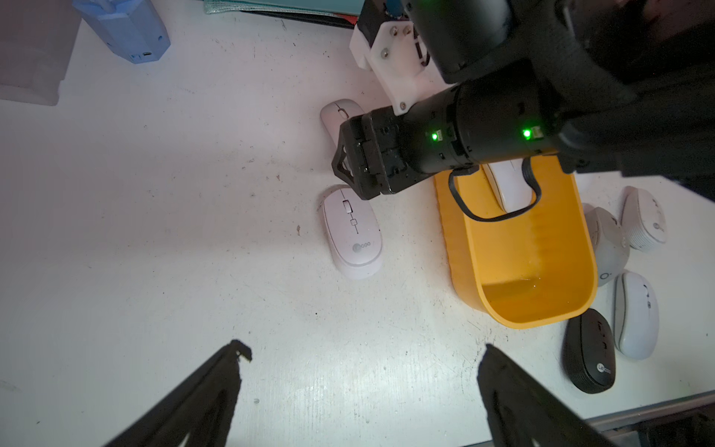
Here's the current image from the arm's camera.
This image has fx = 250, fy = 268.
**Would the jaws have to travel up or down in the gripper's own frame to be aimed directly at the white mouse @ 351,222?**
Move down.

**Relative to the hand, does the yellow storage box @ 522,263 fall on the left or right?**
Right for the yellow storage box @ 522,263.

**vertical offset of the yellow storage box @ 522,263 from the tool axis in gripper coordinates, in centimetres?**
The gripper should go 11.5 centimetres down.

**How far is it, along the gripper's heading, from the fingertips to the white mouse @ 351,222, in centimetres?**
It's 18.2 centimetres.

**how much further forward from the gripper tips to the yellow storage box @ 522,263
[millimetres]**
217 millimetres along the approach axis.

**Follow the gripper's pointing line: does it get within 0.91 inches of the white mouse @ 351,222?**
no

